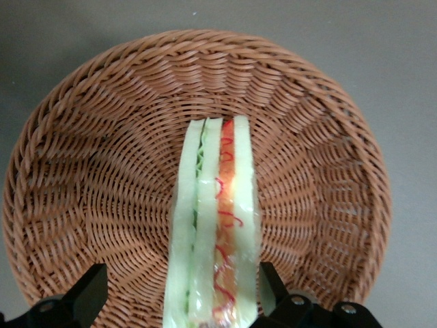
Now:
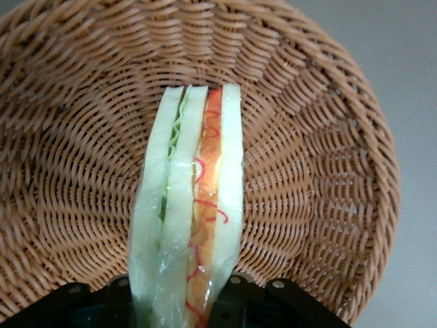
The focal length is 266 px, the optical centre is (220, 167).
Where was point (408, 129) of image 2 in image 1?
[400, 138]
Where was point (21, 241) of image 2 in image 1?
[74, 248]
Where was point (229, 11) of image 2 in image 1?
[239, 58]
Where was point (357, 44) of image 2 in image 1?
[349, 68]
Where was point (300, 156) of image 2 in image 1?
[305, 167]
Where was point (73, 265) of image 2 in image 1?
[115, 267]
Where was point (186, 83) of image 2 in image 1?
[205, 112]
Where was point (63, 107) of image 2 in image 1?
[105, 137]
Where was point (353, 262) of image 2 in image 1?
[355, 256]
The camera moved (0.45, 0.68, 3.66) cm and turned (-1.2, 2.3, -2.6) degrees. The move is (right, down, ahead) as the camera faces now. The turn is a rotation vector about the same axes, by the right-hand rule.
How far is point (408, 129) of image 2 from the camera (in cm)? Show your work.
Same point in image 1: (400, 138)
Lens distortion: small
Without the rotation = (400, 138) rotated by (1.2, -2.3, 2.6) degrees = (386, 141)
Shift in x = 386 - 408 = -22 px
Pixels from centre = 386 - 220 = 166 px
Depth = (focal length * move right - pixels from centre * move ahead) / shift = (266 * 0.45 - 166 * 3.66) / (-22) = (119.7 - 607.56) / (-22) = -487.86 / (-22) = 22.2 cm
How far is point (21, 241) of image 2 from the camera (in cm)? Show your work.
Same point in image 1: (74, 248)
Lens distortion: small
Without the rotation = (74, 248) rotated by (1.2, -2.3, 2.6) degrees = (57, 237)
Shift in x = 57 - 21 = 36 px
Pixels from centre = 57 - 220 = -163 px
Depth = (focal length * move right - pixels from centre * move ahead) / shift = (266 * 0.45 - (-163) * 3.66) / 36 = (119.7 - (-596.58)) / 36 = 716.28 / 36 = 19.9 cm
